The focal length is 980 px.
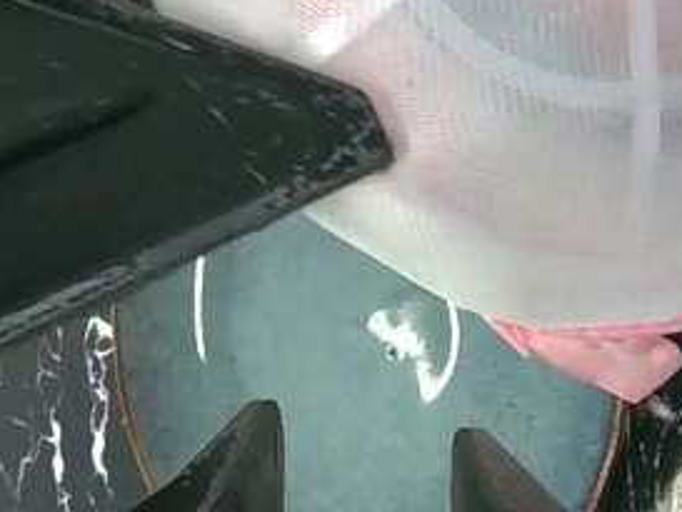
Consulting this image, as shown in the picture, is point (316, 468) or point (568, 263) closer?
point (568, 263)

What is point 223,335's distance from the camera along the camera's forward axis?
361mm

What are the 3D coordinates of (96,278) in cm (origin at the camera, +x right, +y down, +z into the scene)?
(-3.2, 0.3, 13.1)

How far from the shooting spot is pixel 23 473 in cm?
47.2

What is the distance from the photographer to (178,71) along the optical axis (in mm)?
139

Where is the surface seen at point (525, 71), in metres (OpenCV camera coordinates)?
(0.027, -0.027, 0.146)

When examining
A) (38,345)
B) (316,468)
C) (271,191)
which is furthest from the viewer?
(38,345)

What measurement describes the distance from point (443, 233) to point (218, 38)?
0.153ft

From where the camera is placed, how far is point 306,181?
0.467ft

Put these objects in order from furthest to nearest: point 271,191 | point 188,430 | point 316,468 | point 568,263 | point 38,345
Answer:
point 38,345 > point 188,430 > point 316,468 > point 568,263 > point 271,191

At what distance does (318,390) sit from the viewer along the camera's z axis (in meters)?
0.333

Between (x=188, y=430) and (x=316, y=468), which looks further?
(x=188, y=430)

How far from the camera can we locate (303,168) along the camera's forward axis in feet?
0.467

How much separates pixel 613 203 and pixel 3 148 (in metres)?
0.094

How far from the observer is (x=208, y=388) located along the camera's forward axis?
1.190 ft

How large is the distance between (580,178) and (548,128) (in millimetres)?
11

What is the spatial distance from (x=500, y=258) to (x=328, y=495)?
18.6cm

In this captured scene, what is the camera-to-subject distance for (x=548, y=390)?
0.269 m

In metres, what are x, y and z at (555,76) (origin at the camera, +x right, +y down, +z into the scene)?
(0.032, -0.027, 0.147)

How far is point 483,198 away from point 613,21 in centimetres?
3.3

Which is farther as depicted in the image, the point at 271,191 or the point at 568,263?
the point at 568,263

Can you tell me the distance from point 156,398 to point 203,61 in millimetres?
249

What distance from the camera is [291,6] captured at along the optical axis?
142 mm
